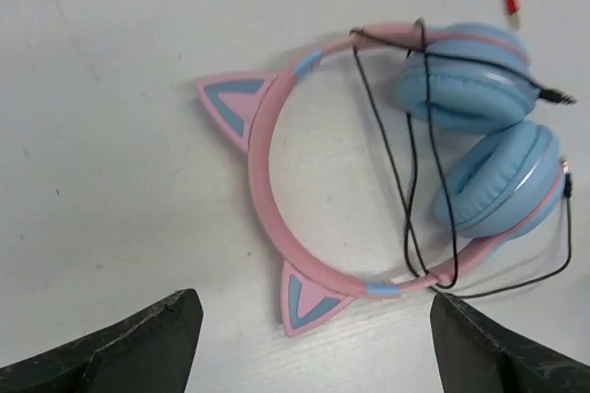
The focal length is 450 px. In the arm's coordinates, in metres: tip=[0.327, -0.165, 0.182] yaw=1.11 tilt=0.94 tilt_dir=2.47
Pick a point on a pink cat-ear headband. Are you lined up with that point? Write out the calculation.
Pink cat-ear headband: at (264, 168)
Spot straight below the gripper: (257, 282)
Gap right in the image ~ 0.002 m
Gap up in the image ~ 0.075 m
Image right, in the arm's axes = (cos(yaw), sin(yaw)) = (cos(1.11), sin(1.11)) = (0.445, 0.896)
Image up, in the arm's axes = (-sin(yaw), cos(yaw)) = (-0.896, 0.445)
Move = gap right * image right + gap up * image up = 0.002 * (0.445, 0.896) + 0.075 * (-0.896, 0.445) = (-0.066, 0.035) m
Target = tip + move = (0.327, -0.165) + (-0.066, 0.035) = (0.261, -0.130) m
Distance to move = sqrt((-0.066)**2 + 0.035**2) = 0.075 m
Lined up (within 0.02 m)? 0.075 >= 0.02, so no
